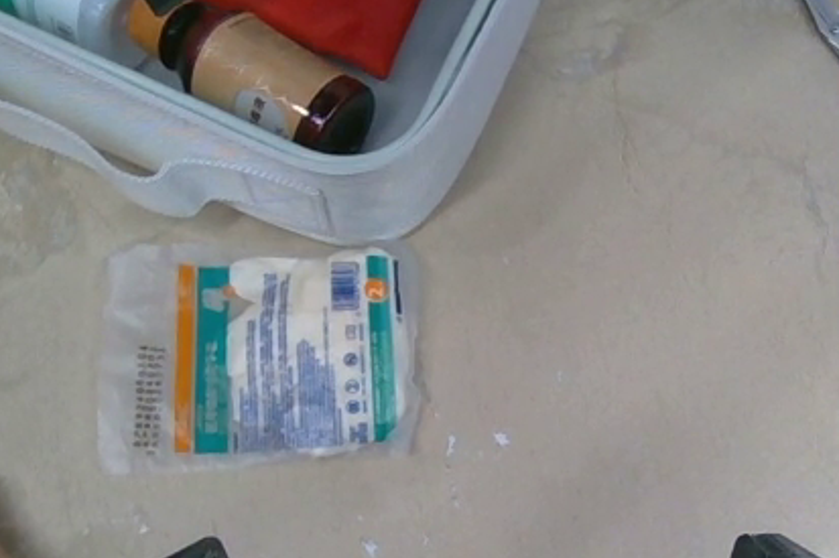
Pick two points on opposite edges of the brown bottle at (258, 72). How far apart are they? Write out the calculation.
Actual size ≈ 10.6 cm
Edge pixels: (130, 14), (370, 123)
Apparent size = √((370 − 130)² + (123 − 14)²) = 264 px
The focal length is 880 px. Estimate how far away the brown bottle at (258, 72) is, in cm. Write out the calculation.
Depth = focal length × actual size ÷ apparent size = 880 × 10.6 ÷ 264 = 35.3 cm
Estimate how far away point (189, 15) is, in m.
0.35
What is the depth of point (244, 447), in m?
0.36
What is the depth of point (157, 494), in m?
0.35
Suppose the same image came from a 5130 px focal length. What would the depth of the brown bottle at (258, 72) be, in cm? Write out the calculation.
Depth = focal length × actual size ÷ apparent size = 5130 × 10.6 ÷ 264 = 206.0 cm
